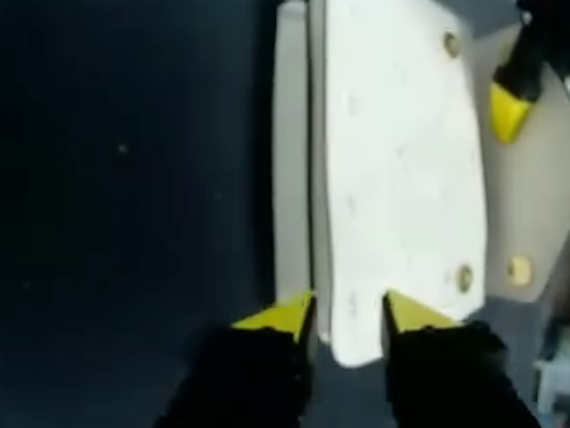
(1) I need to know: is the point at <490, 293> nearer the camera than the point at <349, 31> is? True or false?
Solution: False
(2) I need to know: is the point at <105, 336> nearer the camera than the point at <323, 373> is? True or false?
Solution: True
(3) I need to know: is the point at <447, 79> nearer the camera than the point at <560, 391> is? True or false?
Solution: True
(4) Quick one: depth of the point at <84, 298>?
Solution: Roughly 0.148 m.
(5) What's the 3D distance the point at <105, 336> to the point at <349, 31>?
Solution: Somewhere around 0.186 m.
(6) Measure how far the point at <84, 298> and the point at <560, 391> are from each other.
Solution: Approximately 4.127 m.
